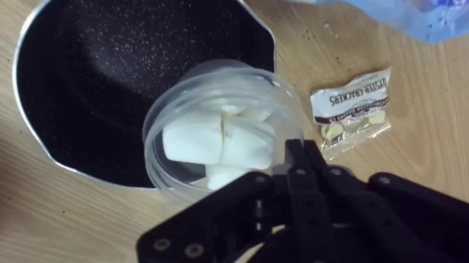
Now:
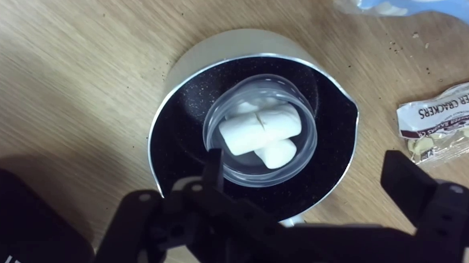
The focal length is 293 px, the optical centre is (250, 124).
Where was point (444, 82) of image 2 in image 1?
[352, 72]
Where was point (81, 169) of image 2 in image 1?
out of view
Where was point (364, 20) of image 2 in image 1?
[278, 5]
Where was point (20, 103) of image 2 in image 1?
out of view
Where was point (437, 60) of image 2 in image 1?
[346, 51]
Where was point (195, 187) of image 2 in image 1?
on the gripper
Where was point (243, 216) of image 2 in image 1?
on the gripper
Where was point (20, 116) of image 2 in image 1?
out of view
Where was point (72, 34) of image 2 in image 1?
out of view
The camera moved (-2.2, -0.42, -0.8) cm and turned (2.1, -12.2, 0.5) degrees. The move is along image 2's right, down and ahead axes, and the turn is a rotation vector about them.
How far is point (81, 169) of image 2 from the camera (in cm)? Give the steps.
Match in image 1: out of view, so can't triangulate
Depth by eye ≈ 31.2 cm
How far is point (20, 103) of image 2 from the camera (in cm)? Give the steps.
Match in image 1: out of view, so can't triangulate
Depth by eye ≈ 26.7 cm
